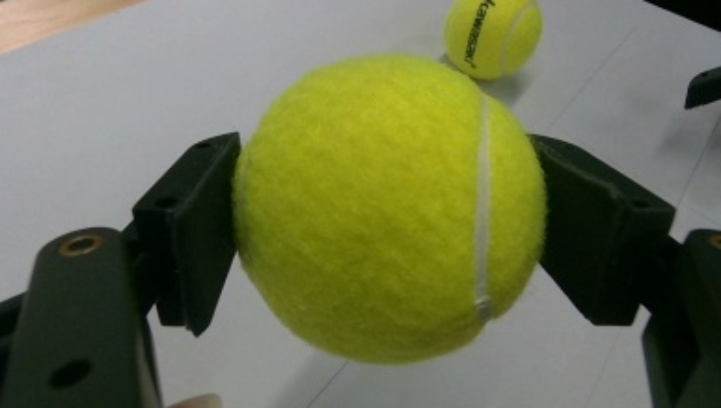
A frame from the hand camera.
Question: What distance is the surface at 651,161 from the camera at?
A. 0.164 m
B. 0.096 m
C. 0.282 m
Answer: C

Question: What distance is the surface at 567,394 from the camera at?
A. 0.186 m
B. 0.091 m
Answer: A

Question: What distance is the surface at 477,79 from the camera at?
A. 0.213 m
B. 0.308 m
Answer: B

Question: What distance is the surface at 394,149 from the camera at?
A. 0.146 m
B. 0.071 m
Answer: B

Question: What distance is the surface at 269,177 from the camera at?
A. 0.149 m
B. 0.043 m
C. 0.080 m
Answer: C

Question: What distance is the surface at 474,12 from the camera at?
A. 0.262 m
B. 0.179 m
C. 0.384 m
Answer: A

